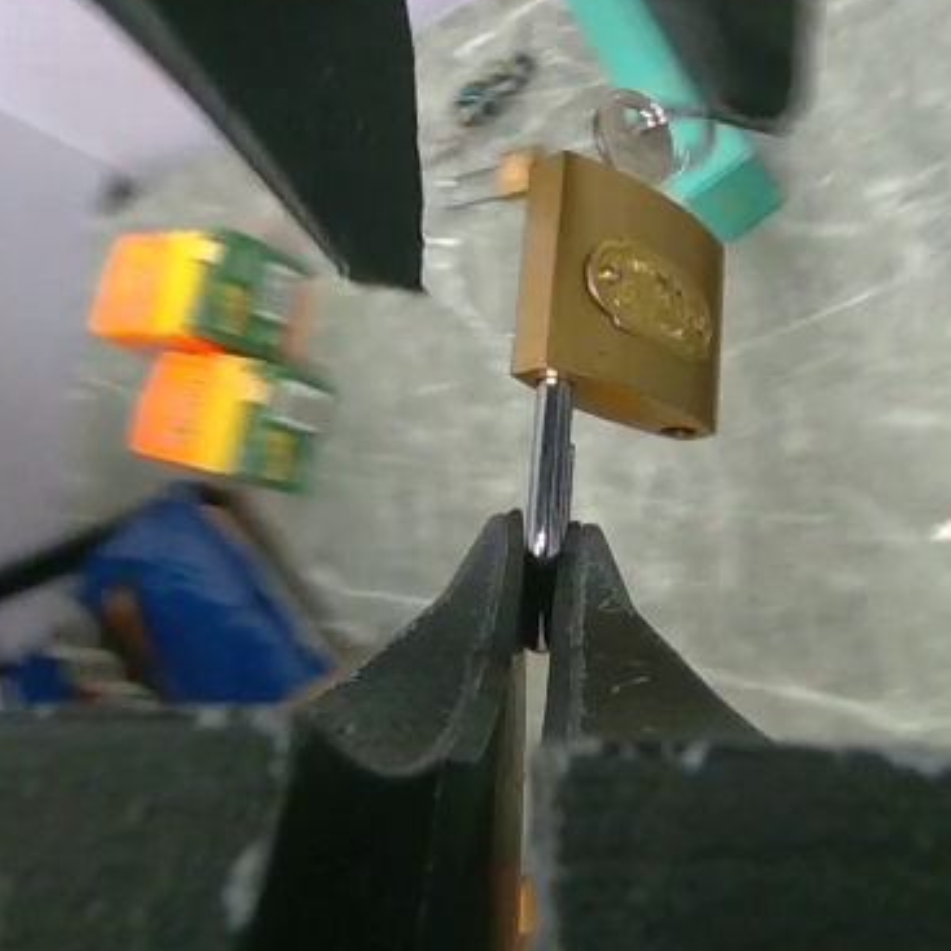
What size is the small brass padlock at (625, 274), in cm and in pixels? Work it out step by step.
True size: about 3.3 cm
Opposite edges: (611, 417), (635, 180)
Size in pixels = sqrt((635 - 611)^2 + (417 - 180)^2) = 238 px
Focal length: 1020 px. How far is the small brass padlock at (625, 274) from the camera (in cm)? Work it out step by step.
Depth = focal length * true size / size in pixels = 1020 * 3.3 / 238 = 14.1 cm
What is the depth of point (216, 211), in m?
0.769
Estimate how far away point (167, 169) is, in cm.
87.9
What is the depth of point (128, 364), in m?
0.772
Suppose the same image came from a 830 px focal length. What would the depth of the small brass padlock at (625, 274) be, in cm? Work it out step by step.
Depth = focal length * true size / size in pixels = 830 * 3.3 / 238 = 11.5 cm
